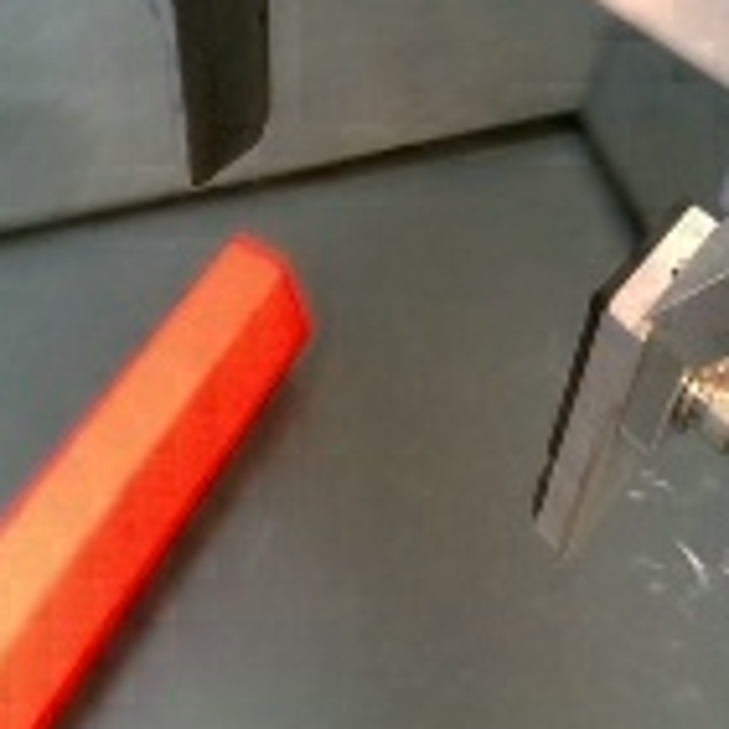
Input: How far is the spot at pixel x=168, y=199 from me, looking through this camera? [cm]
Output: Estimated at 34.7 centimetres.
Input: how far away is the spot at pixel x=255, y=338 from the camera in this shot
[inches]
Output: I'd estimate 10.5 inches.
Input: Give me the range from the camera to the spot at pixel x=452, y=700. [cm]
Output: 23.3 centimetres from the camera.
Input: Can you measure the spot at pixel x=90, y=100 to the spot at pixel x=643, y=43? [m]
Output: That's roughly 0.237 metres.
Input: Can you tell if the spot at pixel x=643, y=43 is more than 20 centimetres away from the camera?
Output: Yes
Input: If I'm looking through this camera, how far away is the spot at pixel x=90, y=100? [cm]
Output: Looks like 33.0 centimetres.
